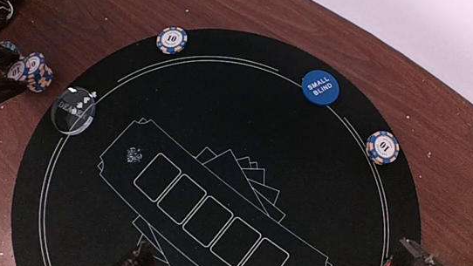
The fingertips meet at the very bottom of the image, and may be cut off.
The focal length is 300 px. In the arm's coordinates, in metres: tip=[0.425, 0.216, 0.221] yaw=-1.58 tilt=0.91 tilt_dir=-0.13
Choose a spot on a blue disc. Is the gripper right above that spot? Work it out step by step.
Blue disc: at (321, 88)
Going straight down, the gripper lands at: (245, 256)
Offset right in the image ~ 0.089 m
Offset up in the image ~ 0.196 m
Image right, in the arm's axes = (cos(yaw), sin(yaw)) = (cos(-1.58), sin(-1.58)) = (-0.009, -1.000)
Image up, in the arm's axes = (-sin(yaw), cos(yaw)) = (1.000, -0.009)
Move = offset right * image right + offset up * image up = 0.089 * (-0.009, -1.000) + 0.196 * (1.000, -0.009) = (0.195, -0.091) m
Goal = tip + move = (0.425, 0.216) + (0.195, -0.091) = (0.620, 0.125) m
Distance to move = sqrt(0.195**2 + (-0.091)**2) = 0.215 m
Lined up (within 0.02 m)? 0.215 >= 0.02, so no
